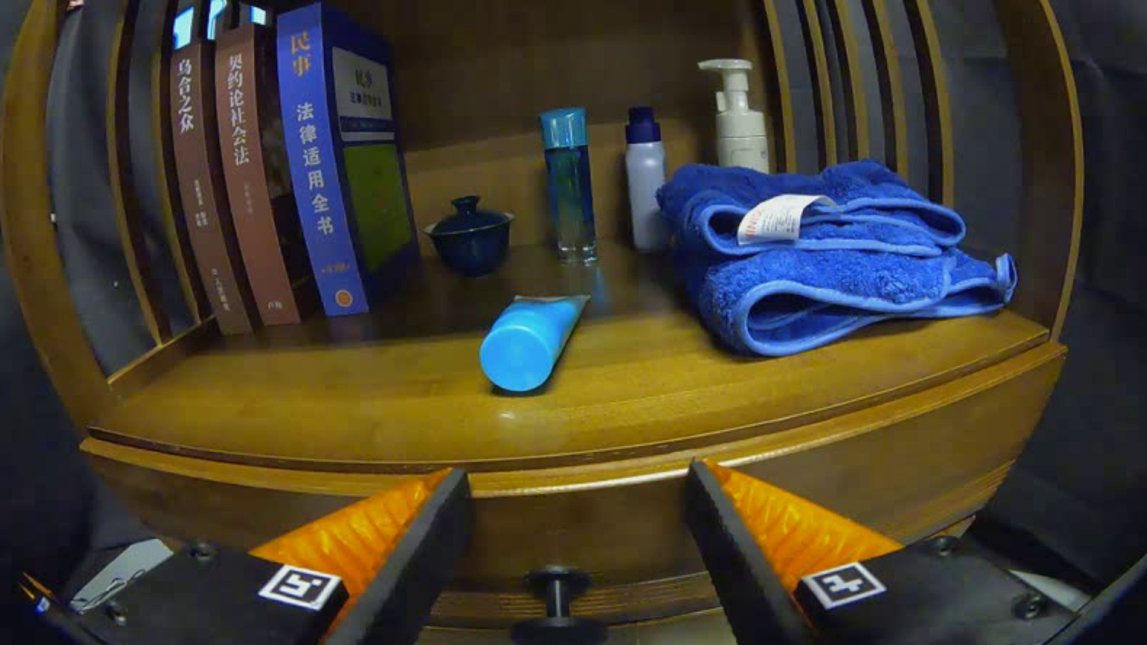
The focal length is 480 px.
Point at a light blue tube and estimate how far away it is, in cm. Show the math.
Pixel: (527, 337)
Opposite edges: (498, 318), (561, 351)
Span in the image = √((561 - 498)² + (351 - 318)²) = 71 px
Physical span ≈ 3.1 cm
Distance = focal length · physical span / span in the image = 480 · 3.1 / 71 = 21.0 cm
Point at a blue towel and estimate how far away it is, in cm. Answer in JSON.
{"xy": [882, 218], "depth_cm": 22.0}
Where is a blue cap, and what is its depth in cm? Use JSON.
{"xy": [565, 127], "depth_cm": 37.3}
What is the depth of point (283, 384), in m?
0.230
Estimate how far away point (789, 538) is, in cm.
9.1
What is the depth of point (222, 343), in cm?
29.7
